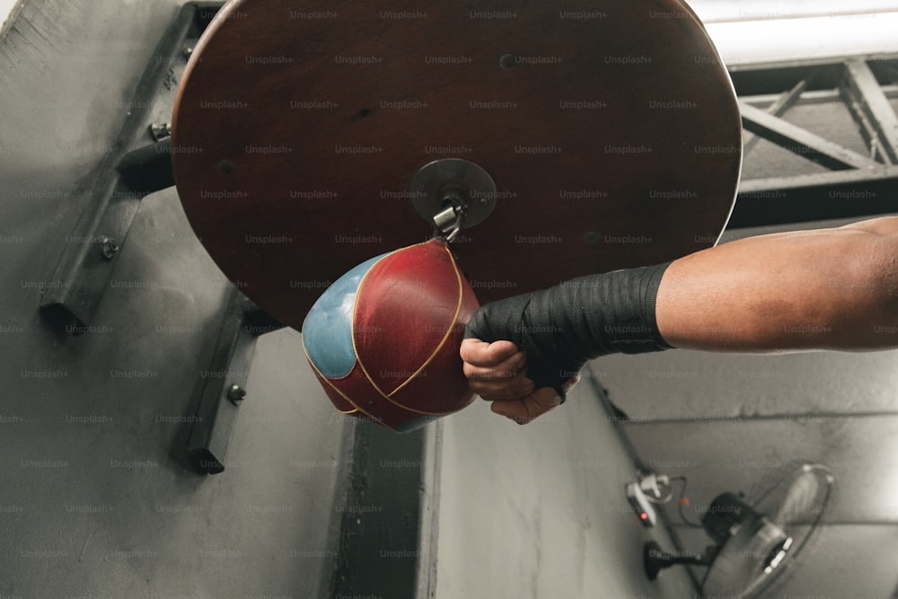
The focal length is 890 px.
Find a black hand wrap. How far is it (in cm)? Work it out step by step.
Location: (576, 321)
Edges: (466, 336), (653, 305)
Apparent size = √((653 − 466)² + (336 − 305)²) = 190 px
True size ≈ 18.4 cm
Depth = focal length × true size / apparent size = 890 × 18.4 / 190 = 86.2 cm
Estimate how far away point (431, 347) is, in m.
0.869
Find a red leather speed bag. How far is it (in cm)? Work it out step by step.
Location: (394, 337)
Edges: (365, 416), (432, 240)
Apparent size = √((432 − 365)² + (416 − 240)²) = 188 px
True size ≈ 18.6 cm
Depth = focal length × true size / apparent size = 890 × 18.6 / 188 = 88.1 cm
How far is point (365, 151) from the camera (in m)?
0.992
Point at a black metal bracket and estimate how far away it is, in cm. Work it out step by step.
Location: (224, 383)
Edges: (199, 471), (250, 301)
Apparent size = √((250 − 199)² + (471 − 301)²) = 177 px
True size ≈ 24.6 cm
Depth = focal length × true size / apparent size = 890 × 24.6 / 177 = 123.7 cm
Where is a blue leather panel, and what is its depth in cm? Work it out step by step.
Location: (335, 324)
Edges: (321, 374), (362, 262)
Apparent size = √((362 − 321)² + (374 − 262)²) = 119 px
True size ≈ 11.7 cm
Depth = focal length × true size / apparent size = 890 × 11.7 / 119 = 87.5 cm
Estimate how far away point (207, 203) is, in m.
1.028
